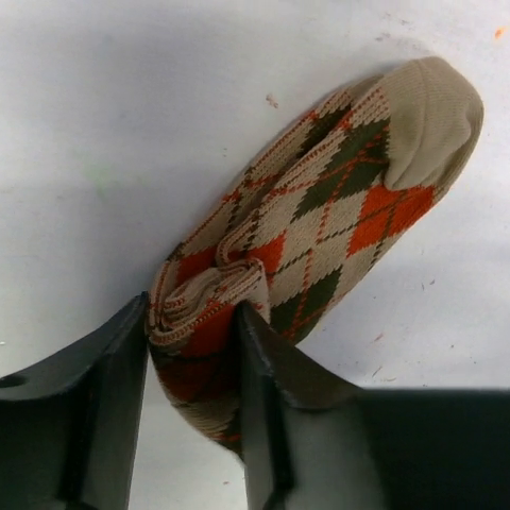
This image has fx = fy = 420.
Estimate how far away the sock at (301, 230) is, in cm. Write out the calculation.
Actual size ≈ 15.6 cm
Endpoints: (169, 400), (438, 58)
Size in pixels = √((438 − 169)² + (400 − 58)²) = 435 px
Depth = focal length × actual size / size in pixels = 420 × 15.6 / 435 = 15.1 cm
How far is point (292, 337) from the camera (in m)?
0.186
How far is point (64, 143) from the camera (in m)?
0.123
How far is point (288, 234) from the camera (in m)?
0.156
